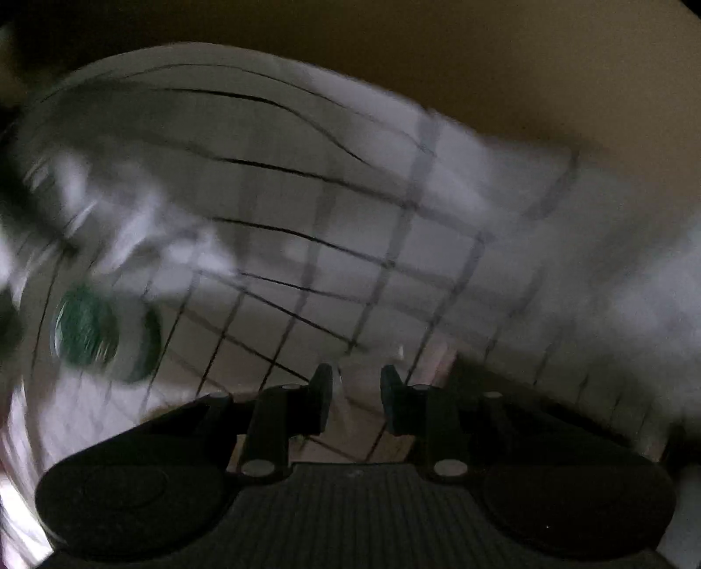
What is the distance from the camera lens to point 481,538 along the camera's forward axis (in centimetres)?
3.9

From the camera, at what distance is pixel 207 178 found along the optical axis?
0.195 meters

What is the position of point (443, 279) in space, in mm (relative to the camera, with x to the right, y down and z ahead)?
(59, -12, 207)

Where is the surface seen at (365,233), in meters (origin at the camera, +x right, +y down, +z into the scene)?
(0.008, -0.040, 0.200)

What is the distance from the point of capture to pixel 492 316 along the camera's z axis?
212mm

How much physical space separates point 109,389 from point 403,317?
0.966 feet

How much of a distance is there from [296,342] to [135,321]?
0.129 m

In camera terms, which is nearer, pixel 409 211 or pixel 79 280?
pixel 409 211

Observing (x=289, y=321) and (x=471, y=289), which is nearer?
(x=471, y=289)

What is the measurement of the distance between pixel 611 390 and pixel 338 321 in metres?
0.226

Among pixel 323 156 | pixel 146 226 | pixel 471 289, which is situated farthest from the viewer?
pixel 146 226

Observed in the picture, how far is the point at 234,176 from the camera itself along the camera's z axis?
18.9 cm

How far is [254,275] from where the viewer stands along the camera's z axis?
233 millimetres

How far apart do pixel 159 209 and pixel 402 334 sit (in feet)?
0.726

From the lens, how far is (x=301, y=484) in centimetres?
5.4

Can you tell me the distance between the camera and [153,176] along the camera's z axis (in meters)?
0.216

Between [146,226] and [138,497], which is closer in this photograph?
[138,497]

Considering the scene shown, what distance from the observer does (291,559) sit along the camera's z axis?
0.119ft

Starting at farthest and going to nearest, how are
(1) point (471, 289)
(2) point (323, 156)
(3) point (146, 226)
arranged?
(3) point (146, 226) > (1) point (471, 289) > (2) point (323, 156)

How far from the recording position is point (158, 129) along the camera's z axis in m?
0.188

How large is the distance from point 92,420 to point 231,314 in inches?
8.64

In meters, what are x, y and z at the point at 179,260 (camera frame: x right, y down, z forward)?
(-0.148, -0.032, 0.249)

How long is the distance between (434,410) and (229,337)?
0.674ft
